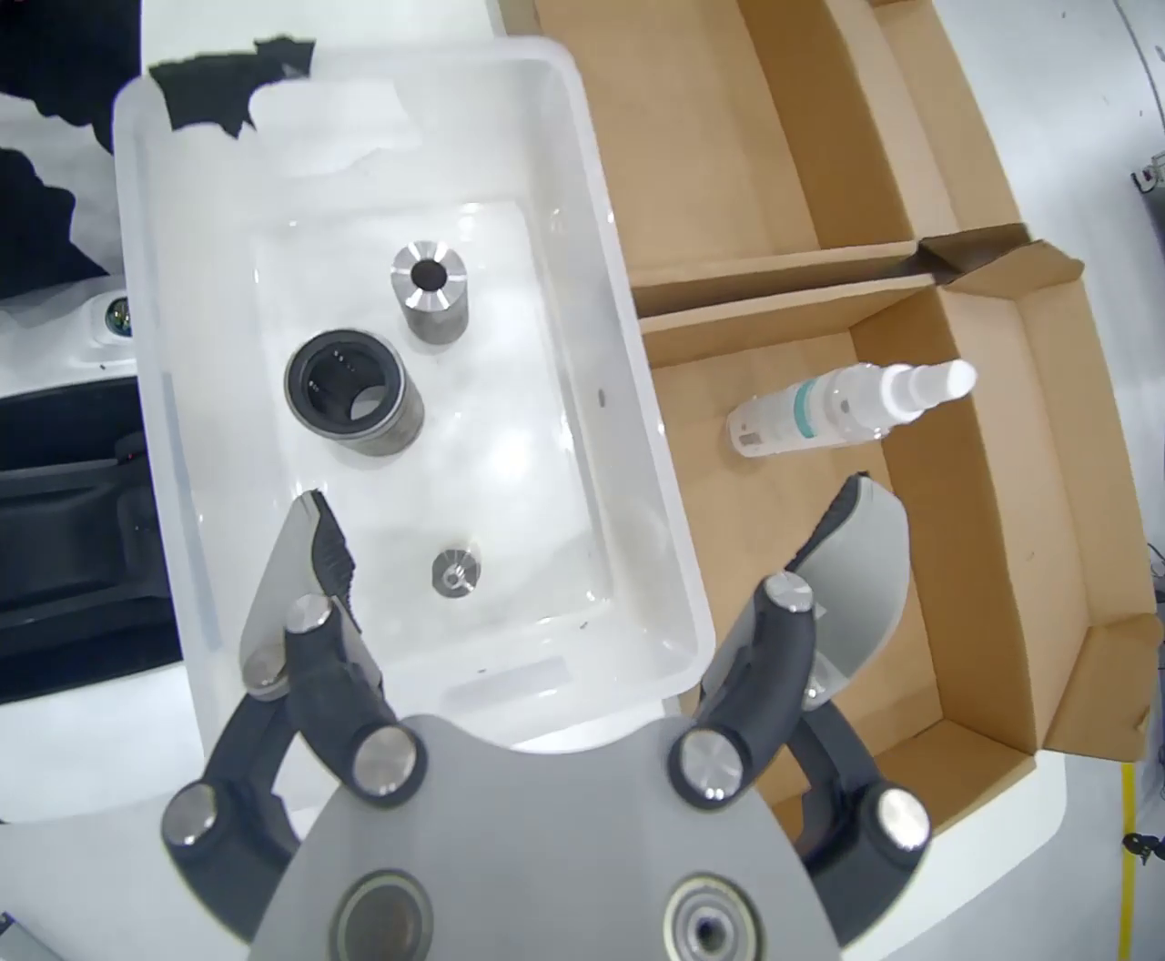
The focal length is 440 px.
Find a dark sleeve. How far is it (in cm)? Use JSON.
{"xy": [353, 391], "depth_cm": 24.9}
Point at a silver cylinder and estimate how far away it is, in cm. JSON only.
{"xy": [430, 290], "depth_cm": 22.1}
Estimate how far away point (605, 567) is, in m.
0.275
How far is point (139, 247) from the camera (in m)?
0.155
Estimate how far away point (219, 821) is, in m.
0.063
